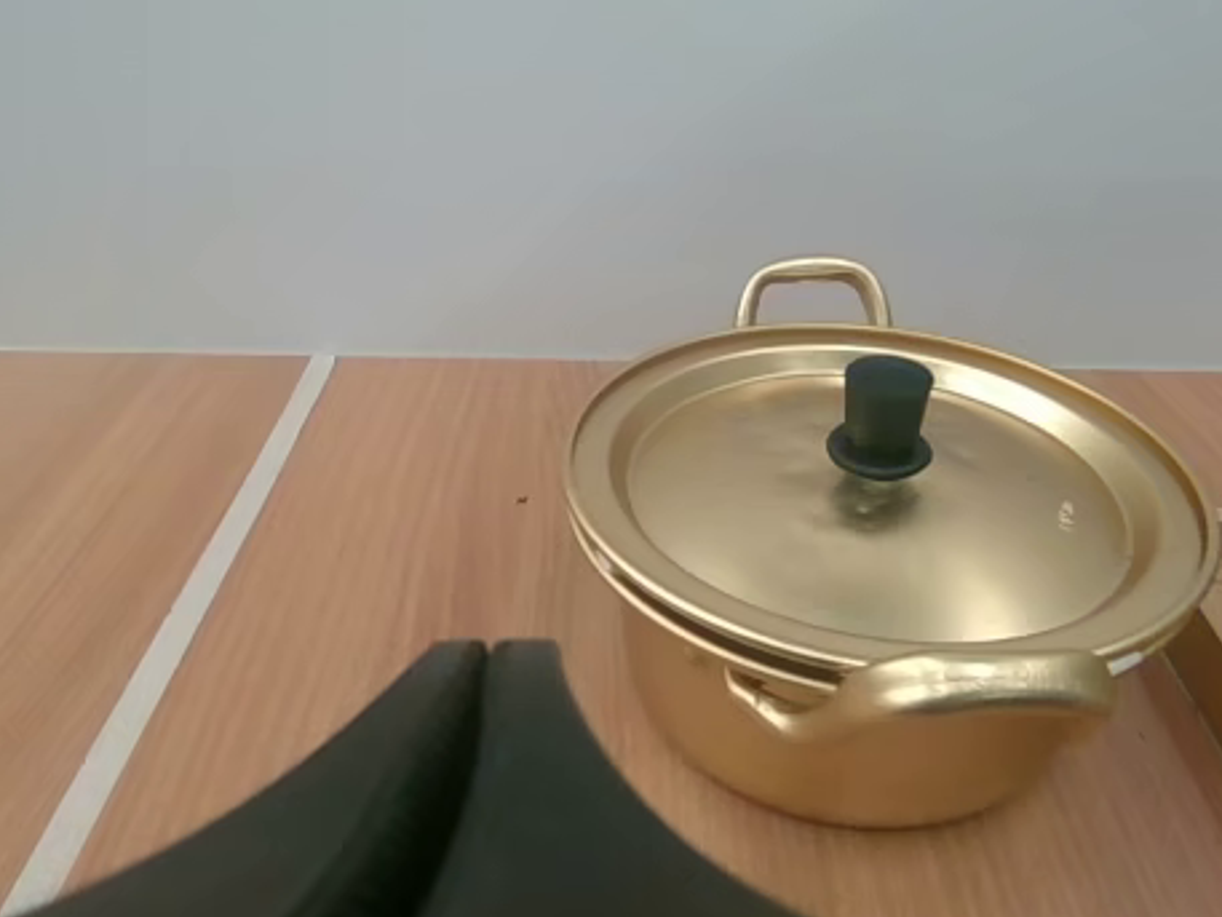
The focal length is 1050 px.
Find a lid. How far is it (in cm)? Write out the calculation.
Location: (840, 493)
Opposite edges: (634, 366), (1151, 646)
Size in the image = √((1151 - 634)² + (646 - 366)²) = 588 px
Actual size ≈ 16.5 cm
Depth = focal length · actual size / size in the image = 1050 · 16.5 / 588 = 29.5 cm
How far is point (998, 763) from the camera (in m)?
0.244
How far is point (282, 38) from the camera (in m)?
0.419
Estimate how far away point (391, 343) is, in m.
0.498
